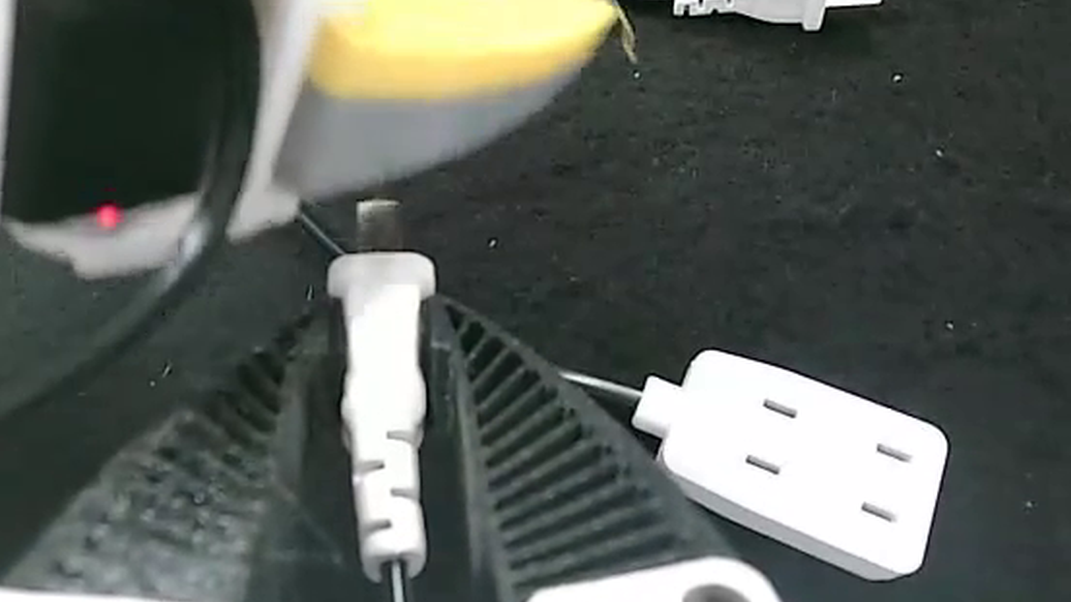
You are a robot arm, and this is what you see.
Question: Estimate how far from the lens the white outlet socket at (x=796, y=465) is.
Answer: about 16.8 cm

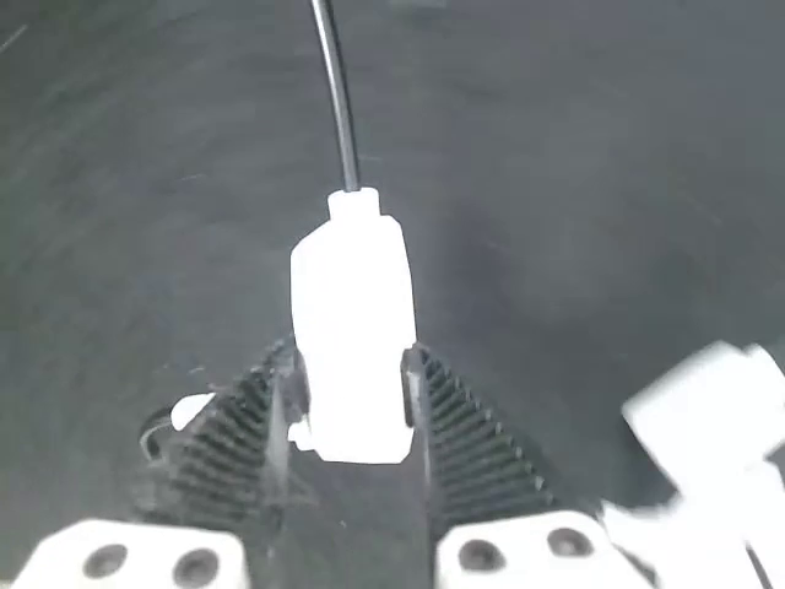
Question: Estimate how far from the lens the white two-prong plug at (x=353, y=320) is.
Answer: about 12.9 cm

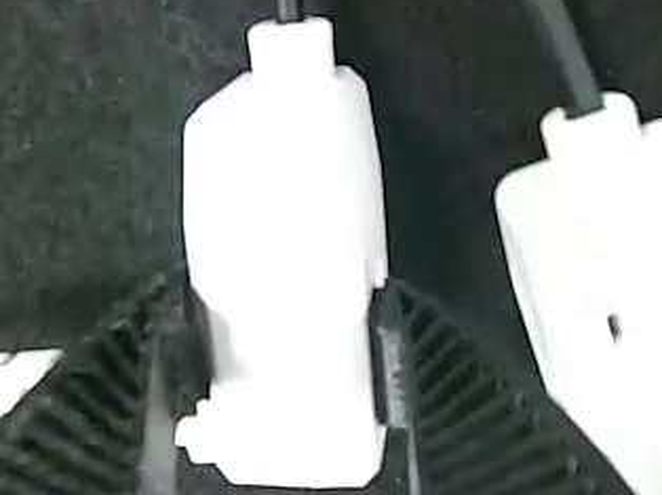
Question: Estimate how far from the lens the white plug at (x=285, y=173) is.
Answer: about 11.6 cm

